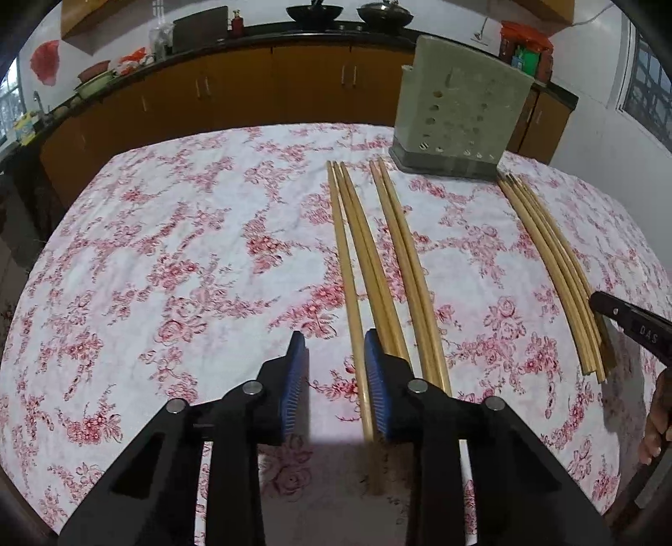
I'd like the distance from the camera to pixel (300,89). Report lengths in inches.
I'd say 42 inches.
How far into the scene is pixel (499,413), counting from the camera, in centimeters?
It's about 6 centimeters away.
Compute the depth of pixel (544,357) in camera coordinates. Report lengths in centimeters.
That's 13 centimeters.
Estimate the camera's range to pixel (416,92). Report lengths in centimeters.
I'd say 18 centimeters.
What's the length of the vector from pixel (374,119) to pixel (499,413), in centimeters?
My estimate is 147 centimeters.
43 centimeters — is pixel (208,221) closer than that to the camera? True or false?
true
